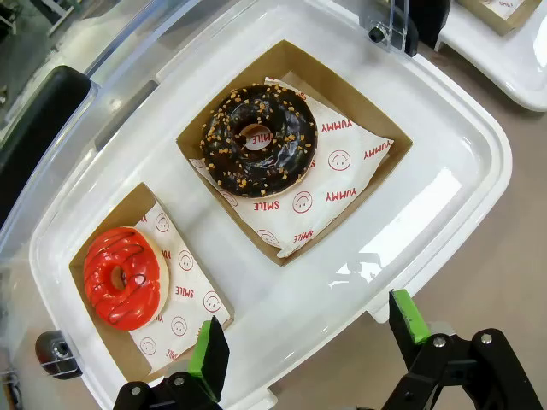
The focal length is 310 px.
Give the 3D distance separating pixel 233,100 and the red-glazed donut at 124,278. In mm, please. 183
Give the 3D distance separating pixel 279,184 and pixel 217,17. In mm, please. 210
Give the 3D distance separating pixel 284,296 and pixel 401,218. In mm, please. 110
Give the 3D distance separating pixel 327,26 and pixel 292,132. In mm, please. 130
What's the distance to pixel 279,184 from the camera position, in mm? 228
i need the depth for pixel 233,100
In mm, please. 232
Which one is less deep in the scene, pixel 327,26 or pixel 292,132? pixel 292,132
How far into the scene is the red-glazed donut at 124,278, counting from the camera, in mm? 256
